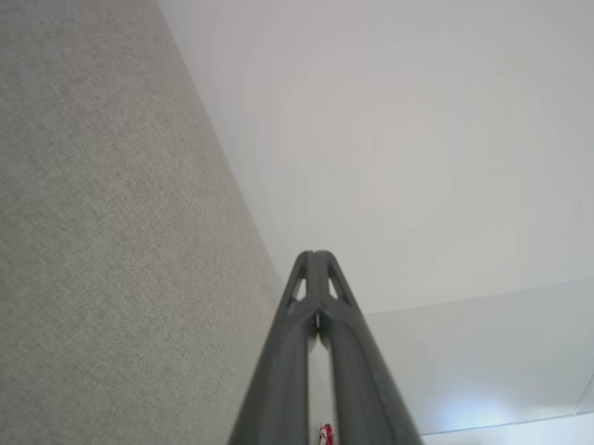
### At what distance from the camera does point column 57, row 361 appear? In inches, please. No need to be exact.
6

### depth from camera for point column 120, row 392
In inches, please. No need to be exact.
7

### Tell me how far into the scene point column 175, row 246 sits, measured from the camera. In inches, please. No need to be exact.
10

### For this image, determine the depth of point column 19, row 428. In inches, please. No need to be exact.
5

